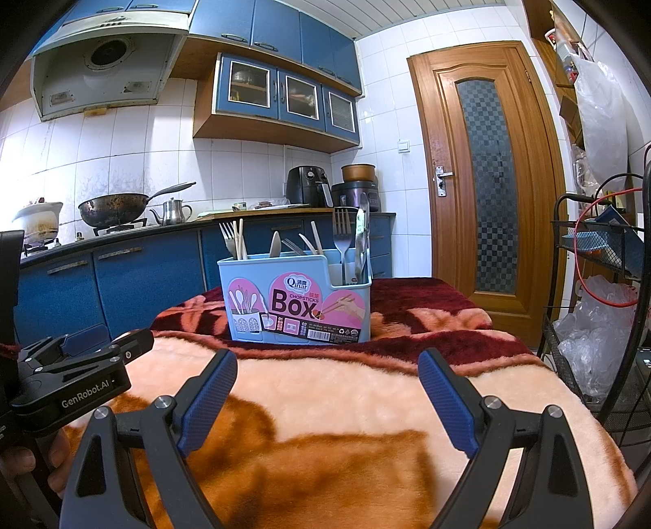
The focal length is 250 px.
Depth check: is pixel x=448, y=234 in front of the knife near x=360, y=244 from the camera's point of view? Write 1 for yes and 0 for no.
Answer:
0
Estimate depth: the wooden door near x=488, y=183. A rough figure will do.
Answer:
The wooden door near x=488, y=183 lies at roughly 109 centimetres from the camera.
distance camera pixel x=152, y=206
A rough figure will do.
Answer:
From the viewpoint of this photo, pixel x=152, y=206 is 98 centimetres away.
